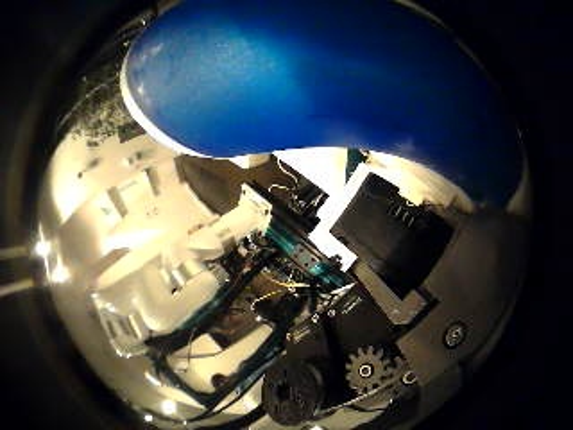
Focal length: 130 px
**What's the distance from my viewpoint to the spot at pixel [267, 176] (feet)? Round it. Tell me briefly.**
Roughly 4 ft from the viewpoint.

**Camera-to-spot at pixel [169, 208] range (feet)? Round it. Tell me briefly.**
Its depth is about 8 ft.

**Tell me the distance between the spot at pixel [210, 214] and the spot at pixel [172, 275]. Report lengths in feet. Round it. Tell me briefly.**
Just about 9 ft.

